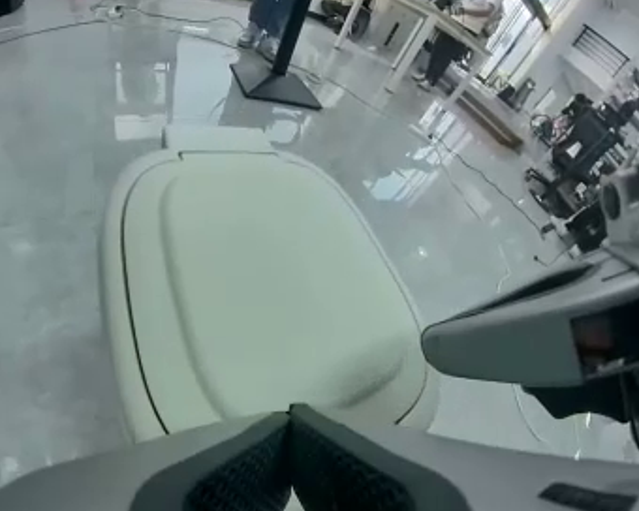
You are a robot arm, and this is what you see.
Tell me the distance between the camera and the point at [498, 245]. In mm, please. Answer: About 1337 mm from the camera.
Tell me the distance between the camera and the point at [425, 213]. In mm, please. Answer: About 1151 mm from the camera.
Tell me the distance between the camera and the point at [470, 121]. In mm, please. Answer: About 3107 mm from the camera.
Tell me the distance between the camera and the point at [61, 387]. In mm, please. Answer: About 335 mm from the camera.
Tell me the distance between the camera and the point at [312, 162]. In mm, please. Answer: About 1012 mm from the camera.
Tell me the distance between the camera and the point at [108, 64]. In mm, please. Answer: About 909 mm from the camera.
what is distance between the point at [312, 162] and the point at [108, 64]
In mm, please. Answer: That's roughly 1010 mm.
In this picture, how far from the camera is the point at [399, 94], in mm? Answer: Maybe 2231 mm.
